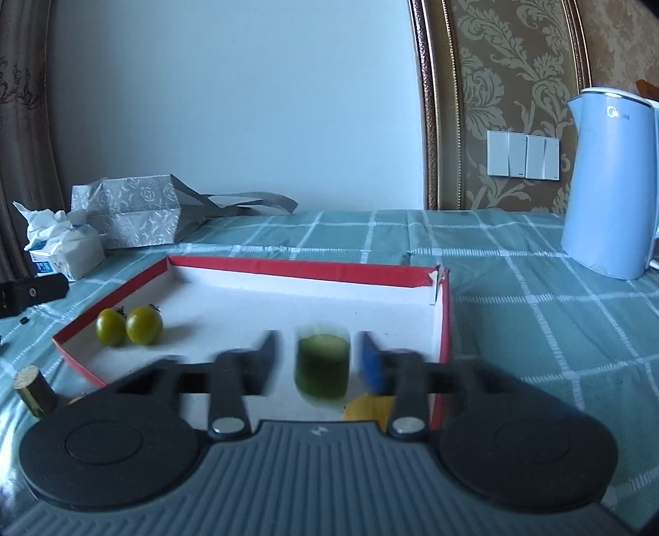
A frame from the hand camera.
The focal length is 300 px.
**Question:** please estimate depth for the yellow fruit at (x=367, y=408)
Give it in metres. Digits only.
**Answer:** 0.137

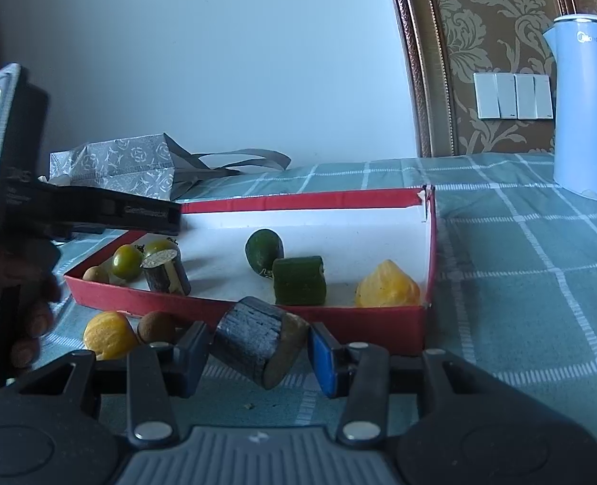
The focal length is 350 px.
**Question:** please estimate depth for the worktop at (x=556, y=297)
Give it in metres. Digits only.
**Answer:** 0.202

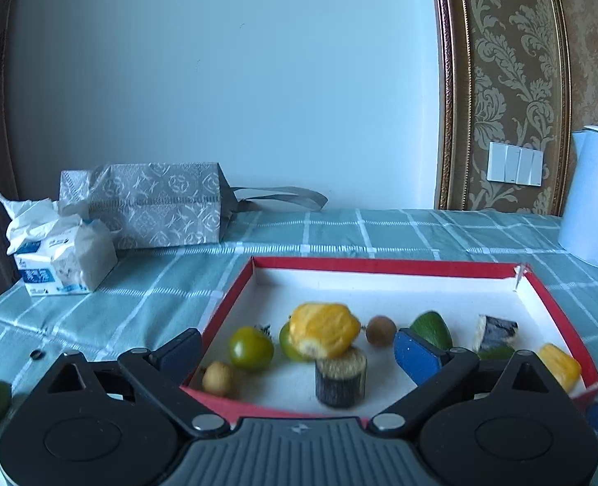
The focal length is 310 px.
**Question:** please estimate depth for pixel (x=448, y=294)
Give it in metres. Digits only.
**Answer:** 0.296

